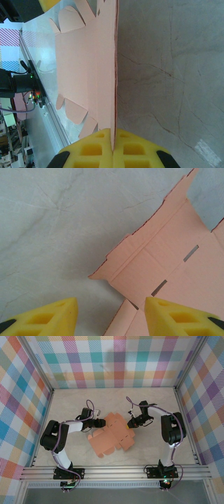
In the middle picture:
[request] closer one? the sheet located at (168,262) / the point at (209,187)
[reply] Pretty sure it's the sheet located at (168,262).
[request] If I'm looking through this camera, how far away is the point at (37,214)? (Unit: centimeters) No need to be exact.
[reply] Looks like 11 centimeters.
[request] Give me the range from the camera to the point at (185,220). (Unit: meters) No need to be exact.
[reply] 0.11 meters, roughly.
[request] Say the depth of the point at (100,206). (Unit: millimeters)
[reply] The depth is 141 millimeters.
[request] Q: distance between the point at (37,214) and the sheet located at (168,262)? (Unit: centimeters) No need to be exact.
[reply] About 12 centimeters.
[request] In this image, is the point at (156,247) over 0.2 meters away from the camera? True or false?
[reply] False
